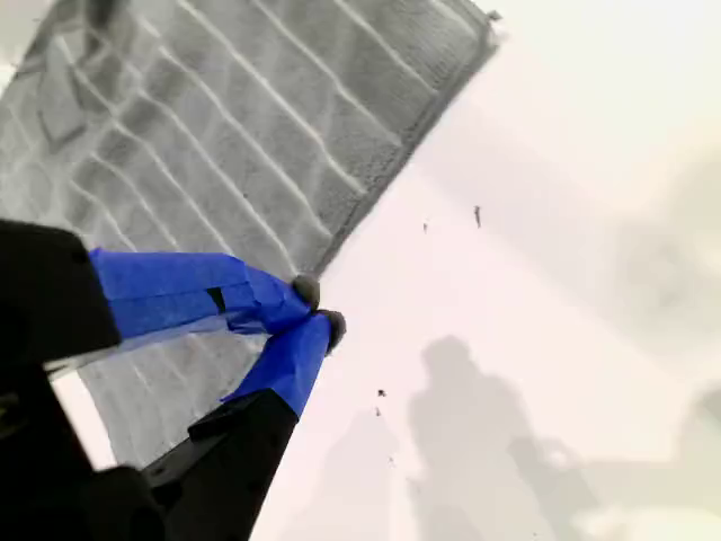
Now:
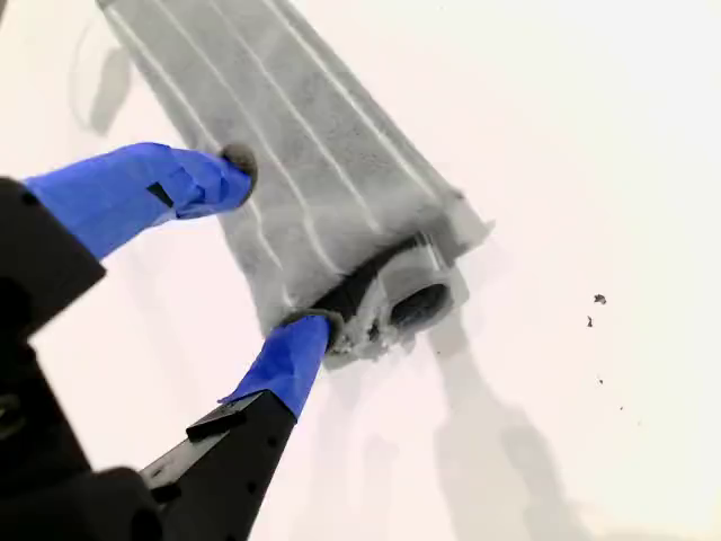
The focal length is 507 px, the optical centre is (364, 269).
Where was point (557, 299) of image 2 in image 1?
[352, 392]
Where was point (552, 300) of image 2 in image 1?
[349, 393]
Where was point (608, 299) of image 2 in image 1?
[385, 389]
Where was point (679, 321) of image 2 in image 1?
[430, 403]
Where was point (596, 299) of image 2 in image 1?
[379, 393]
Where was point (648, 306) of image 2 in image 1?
[409, 393]
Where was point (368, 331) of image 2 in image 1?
hidden
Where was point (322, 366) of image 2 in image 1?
hidden
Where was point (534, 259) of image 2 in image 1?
[333, 361]
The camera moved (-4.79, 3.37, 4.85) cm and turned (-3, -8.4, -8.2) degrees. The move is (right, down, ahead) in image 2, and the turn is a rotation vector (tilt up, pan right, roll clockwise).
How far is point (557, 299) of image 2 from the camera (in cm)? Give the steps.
Match in image 1: (352, 392)
Lens distortion: small
Without the rotation = (352, 392) rotated by (3, 8.4, 8.2) degrees = (411, 367)
Disparity in x = 411 - 557 = -146 px
Pixels from centre = 411 - 364 = 47 px
Depth = (focal length * move right - pixels from centre * move ahead) / disparity = (507 * (-4.79) - 47 * 4.85) / (-146) = (-2428.53 - 227.95) / (-146) = -2656.48 / (-146) = 18.2 cm
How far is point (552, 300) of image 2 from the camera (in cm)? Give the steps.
Match in image 1: (349, 393)
Lens distortion: small
Without the rotation = (349, 393) rotated by (3, 8.4, 8.2) degrees = (408, 368)
Disparity in x = 408 - 552 = -144 px
Pixels from centre = 408 - 364 = 44 px
Depth = (focal length * move right - pixels from centre * move ahead) / disparity = (507 * (-4.79) - 44 * 4.85) / (-144) = (-2428.53 - 213.4) / (-144) = -2641.93 / (-144) = 18.3 cm
